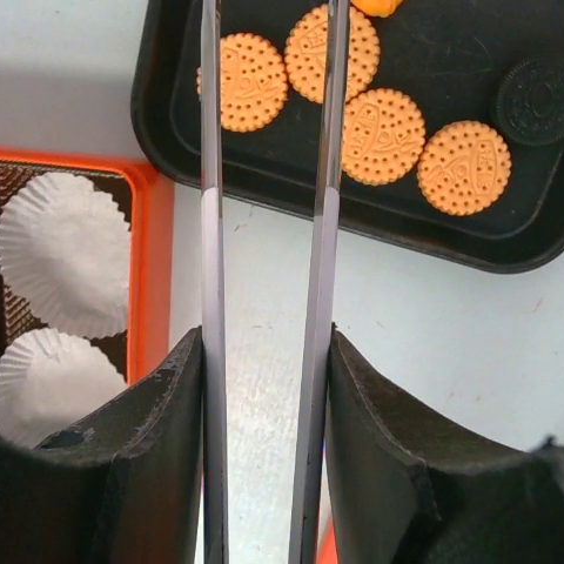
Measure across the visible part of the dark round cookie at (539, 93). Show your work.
Physical span: about 4.3 cm
Endpoints: (539, 56), (539, 145)
Span in the image = 145 - 56 = 89 px
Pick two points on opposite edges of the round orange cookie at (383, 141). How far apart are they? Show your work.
Physical span: about 4.8 cm
Endpoints: (383, 89), (383, 183)
Span in the image = 183 - 89 = 94 px
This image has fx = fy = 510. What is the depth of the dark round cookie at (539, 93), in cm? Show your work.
Distance = focal length * physical span / span in the image = 510 * 4.3 / 89 = 24.6 cm
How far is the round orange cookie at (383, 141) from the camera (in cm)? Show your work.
Distance = focal length * physical span / span in the image = 510 * 4.8 / 94 = 26.0 cm
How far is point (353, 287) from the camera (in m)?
0.30
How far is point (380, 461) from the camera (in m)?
0.07
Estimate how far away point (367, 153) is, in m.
0.27
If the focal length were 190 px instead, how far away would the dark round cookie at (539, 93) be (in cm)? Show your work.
Distance = focal length * physical span / span in the image = 190 * 4.3 / 89 = 9.2 cm
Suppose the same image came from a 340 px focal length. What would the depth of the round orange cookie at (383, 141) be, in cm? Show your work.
Distance = focal length * physical span / span in the image = 340 * 4.8 / 94 = 17.4 cm
